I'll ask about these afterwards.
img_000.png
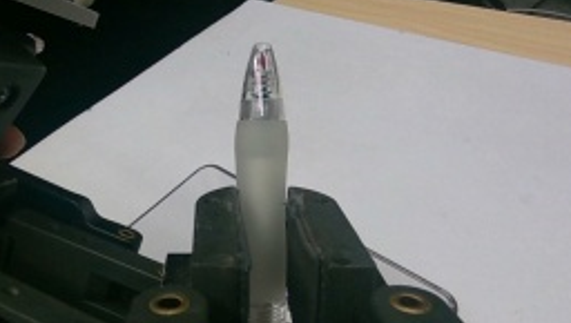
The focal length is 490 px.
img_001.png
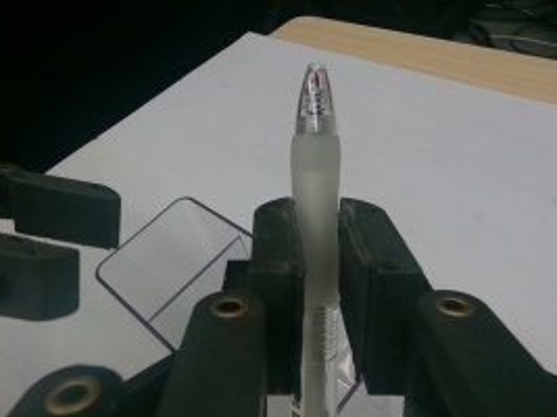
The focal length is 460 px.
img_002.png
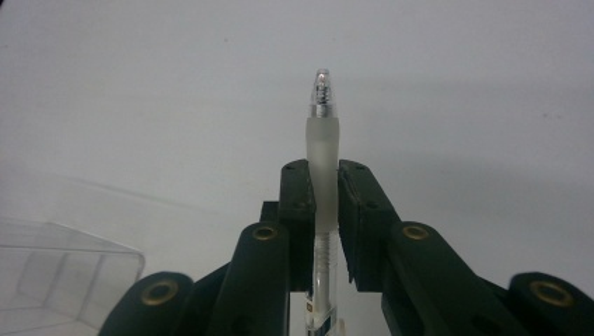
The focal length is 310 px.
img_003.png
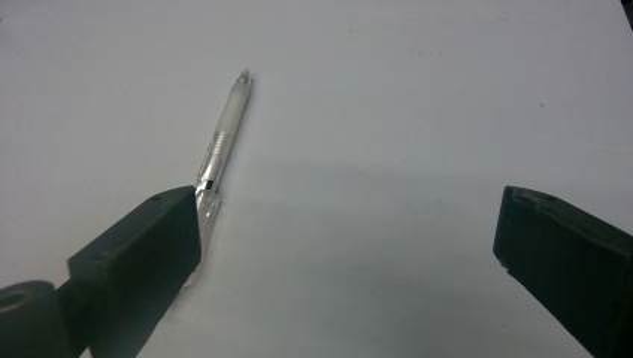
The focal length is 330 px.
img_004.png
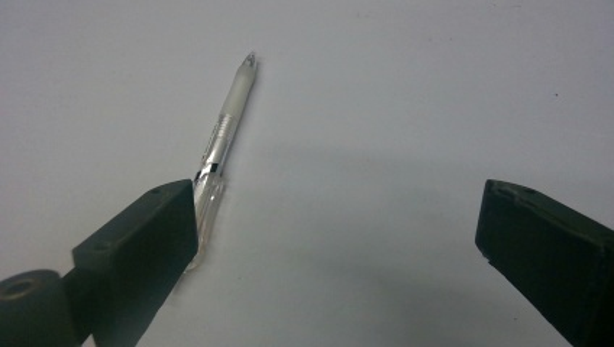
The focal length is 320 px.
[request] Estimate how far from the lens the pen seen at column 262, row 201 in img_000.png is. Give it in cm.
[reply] Around 9.8 centimeters.
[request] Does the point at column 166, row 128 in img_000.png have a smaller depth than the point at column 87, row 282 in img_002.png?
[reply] No.
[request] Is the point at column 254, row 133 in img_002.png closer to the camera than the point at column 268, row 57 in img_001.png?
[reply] Yes.
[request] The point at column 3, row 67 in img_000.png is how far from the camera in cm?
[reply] Around 9.3 centimeters.
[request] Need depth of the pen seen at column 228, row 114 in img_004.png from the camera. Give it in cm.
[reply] Around 18.2 centimeters.
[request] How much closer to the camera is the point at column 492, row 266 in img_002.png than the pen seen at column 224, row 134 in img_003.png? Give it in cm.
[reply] 3.8 centimeters.
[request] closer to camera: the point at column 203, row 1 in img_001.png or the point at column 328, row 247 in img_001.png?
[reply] The point at column 328, row 247 in img_001.png.
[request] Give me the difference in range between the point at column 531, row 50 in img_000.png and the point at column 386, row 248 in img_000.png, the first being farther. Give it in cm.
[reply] Around 15.3 centimeters.
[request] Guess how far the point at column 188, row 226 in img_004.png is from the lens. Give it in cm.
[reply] Around 8.7 centimeters.
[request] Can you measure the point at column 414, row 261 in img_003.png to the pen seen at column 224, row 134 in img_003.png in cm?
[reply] Around 12.4 centimeters.
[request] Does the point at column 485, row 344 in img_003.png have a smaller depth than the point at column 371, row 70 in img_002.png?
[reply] Yes.
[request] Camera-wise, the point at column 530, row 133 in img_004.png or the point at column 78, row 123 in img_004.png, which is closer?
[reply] The point at column 530, row 133 in img_004.png.
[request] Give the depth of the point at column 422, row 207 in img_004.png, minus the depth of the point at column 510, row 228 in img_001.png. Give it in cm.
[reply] -15.2 centimeters.
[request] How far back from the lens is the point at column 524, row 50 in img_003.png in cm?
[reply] Around 19.9 centimeters.
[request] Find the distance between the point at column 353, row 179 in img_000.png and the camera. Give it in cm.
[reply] Around 35.4 centimeters.
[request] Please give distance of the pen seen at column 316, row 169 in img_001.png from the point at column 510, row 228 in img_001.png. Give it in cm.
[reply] Around 26.4 centimeters.
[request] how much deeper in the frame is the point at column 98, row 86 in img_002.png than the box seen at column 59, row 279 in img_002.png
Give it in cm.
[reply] Around 6.6 centimeters.
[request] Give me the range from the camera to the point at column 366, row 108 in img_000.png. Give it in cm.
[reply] Around 41.1 centimeters.
